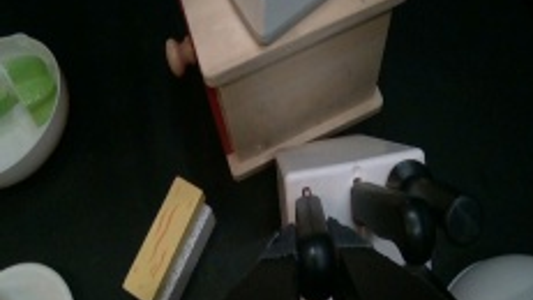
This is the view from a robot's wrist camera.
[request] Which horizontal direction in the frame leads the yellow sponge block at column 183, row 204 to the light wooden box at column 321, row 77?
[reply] right
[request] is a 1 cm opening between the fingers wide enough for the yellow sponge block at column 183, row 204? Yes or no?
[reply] No
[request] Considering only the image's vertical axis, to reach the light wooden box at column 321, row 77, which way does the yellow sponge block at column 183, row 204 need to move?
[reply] up
